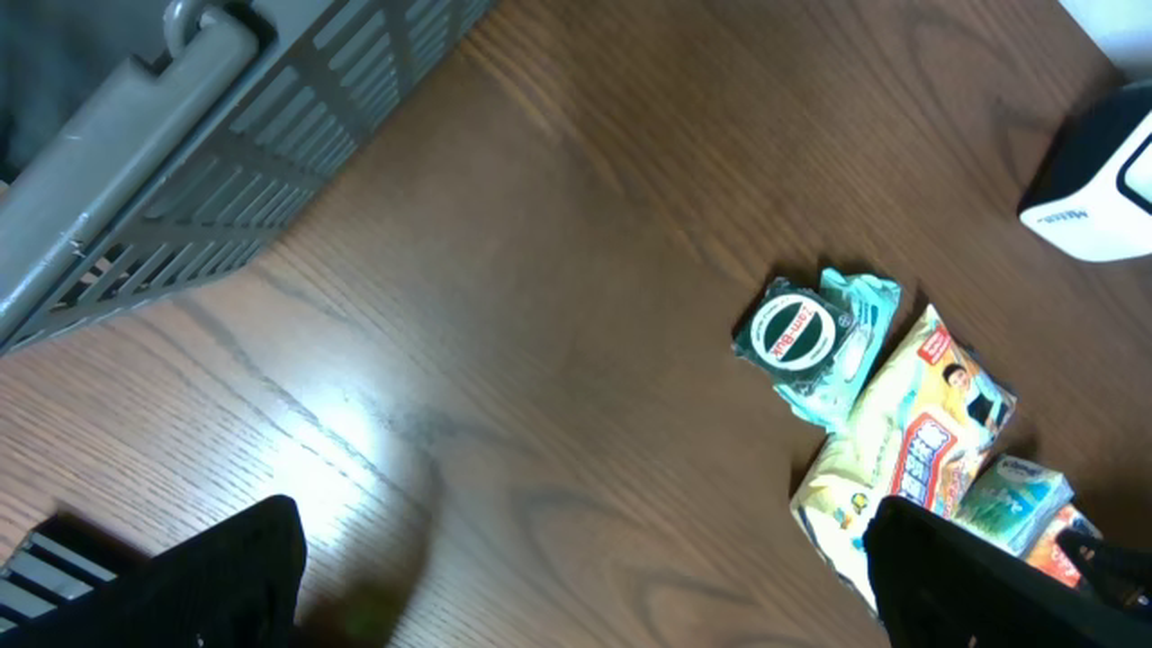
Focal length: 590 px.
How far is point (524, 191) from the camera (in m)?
0.403
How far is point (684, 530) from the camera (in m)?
0.448
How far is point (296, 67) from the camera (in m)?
0.182
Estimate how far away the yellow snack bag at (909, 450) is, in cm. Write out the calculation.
True span ≈ 18.6 cm
Opposite edges: (826, 559), (976, 363)
Apparent span = √((976 - 826)² + (559 - 363)²) = 247 px
Distance from the camera = focal length · true span / apparent span = 590 · 18.6 / 247 = 44.4 cm
